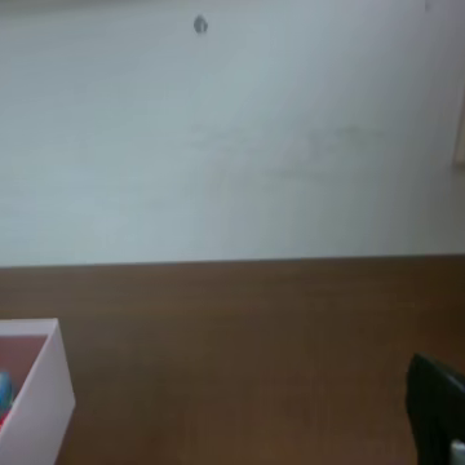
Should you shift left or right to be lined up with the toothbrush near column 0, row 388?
Left.
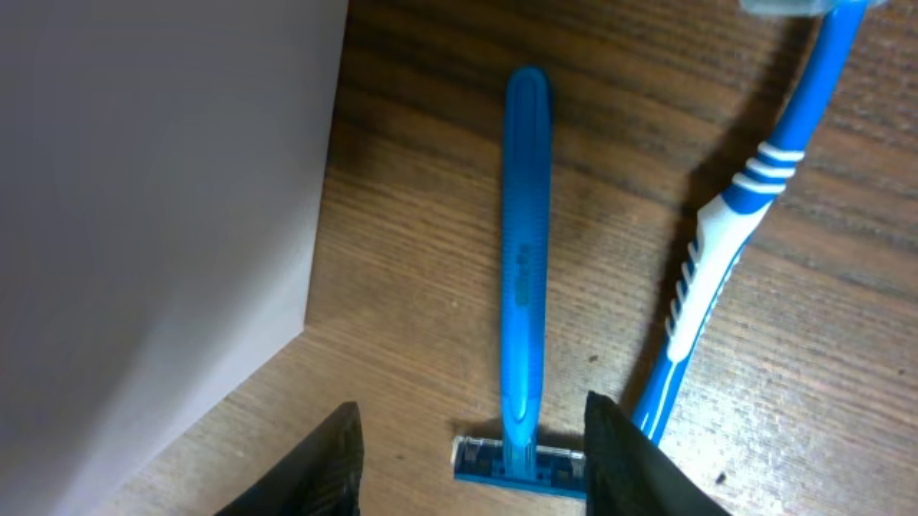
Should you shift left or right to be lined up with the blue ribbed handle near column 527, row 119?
Right.
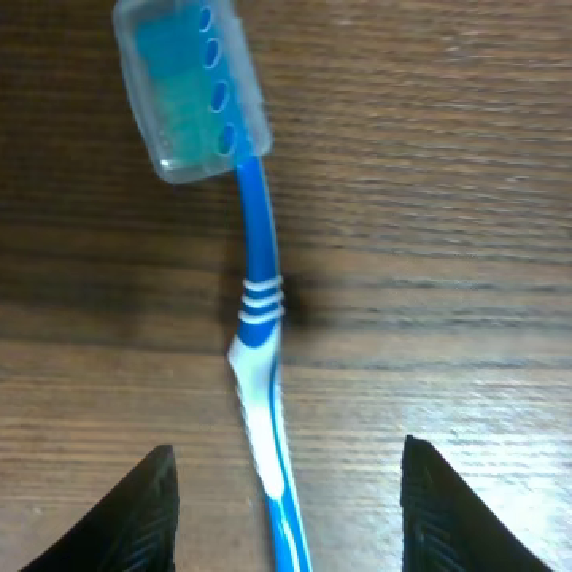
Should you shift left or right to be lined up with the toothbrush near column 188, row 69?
Left.
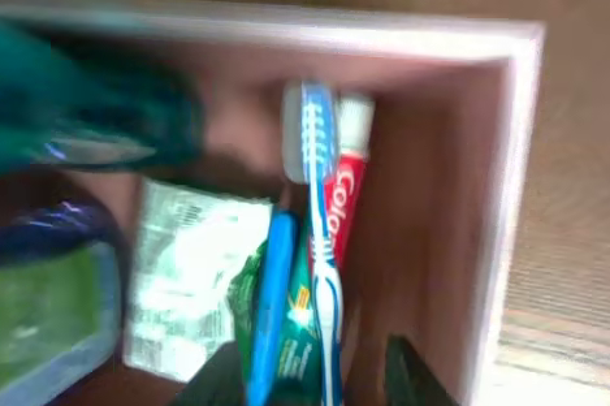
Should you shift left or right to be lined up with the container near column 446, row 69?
Right.
